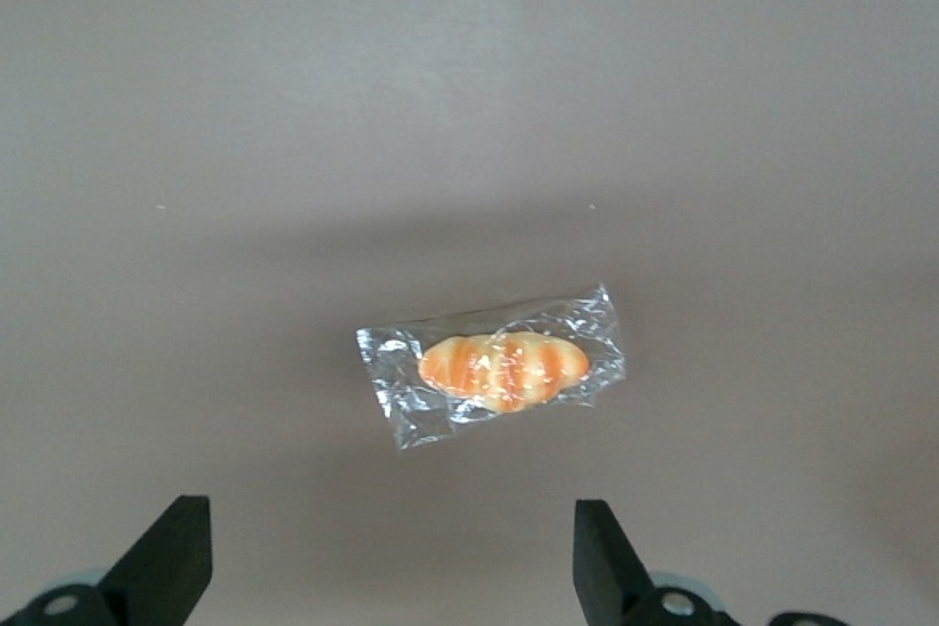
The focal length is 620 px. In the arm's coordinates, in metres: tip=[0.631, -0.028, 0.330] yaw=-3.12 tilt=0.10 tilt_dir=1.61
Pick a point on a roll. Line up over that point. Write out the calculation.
Roll: at (497, 367)
Where the gripper would land: (414, 235)
Gap right in the image ~ 0.062 m
Gap up in the image ~ -0.094 m
Image right, in the arm's axes = (cos(yaw), sin(yaw)) = (cos(-3.12), sin(-3.12)) = (-1.000, -0.022)
Image up, in the arm's axes = (-sin(yaw), cos(yaw)) = (0.022, -1.000)
Move = gap right * image right + gap up * image up = 0.062 * (-1.000, -0.022) + (-0.094) * (0.022, -1.000) = (-0.064, 0.093) m
Target = tip + move = (0.631, -0.028) + (-0.064, 0.093) = (0.567, 0.065) m
Length of the move = sqrt((-0.064)**2 + 0.093**2) = 0.113 m
Lined up already (within 0.02 m)? 0.113 >= 0.02, so no
